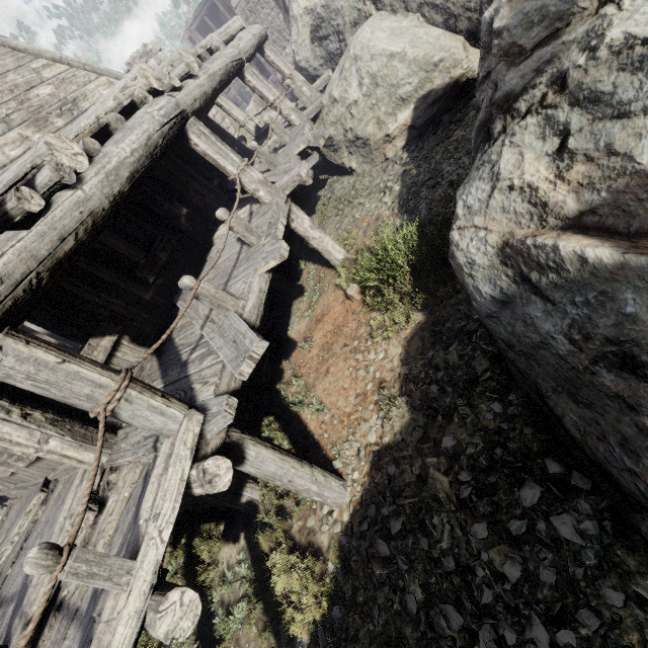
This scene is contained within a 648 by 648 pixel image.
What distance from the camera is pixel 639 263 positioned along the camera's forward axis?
1.85 metres

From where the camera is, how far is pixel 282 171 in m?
6.54

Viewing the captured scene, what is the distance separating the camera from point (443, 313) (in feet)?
15.9

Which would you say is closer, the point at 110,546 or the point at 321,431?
the point at 110,546

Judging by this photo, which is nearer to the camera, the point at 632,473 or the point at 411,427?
the point at 632,473

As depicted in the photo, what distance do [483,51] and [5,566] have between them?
9.44m

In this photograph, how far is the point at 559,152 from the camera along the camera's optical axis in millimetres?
2424

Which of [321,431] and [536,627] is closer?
[536,627]

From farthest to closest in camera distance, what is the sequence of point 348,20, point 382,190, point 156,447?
point 348,20
point 382,190
point 156,447

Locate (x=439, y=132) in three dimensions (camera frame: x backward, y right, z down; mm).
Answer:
(-7188, 2572, -4256)

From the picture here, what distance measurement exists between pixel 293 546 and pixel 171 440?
2.69m

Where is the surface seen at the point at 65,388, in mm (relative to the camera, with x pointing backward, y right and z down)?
(-2842, -2269, 564)

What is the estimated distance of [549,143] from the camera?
2.49m

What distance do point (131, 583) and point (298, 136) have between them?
8.56m

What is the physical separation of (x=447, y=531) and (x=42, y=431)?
16.0 feet

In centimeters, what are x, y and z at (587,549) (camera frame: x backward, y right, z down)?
(-266, 217, 185)

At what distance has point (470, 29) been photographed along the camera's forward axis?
22.0 feet

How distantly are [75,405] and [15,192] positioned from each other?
2.21 m

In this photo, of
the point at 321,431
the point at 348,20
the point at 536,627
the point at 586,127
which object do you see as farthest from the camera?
the point at 348,20

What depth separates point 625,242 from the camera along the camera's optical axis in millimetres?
2012

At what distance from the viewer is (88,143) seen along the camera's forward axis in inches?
159

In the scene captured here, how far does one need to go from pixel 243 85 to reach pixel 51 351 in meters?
43.9

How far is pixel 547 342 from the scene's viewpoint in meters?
2.62
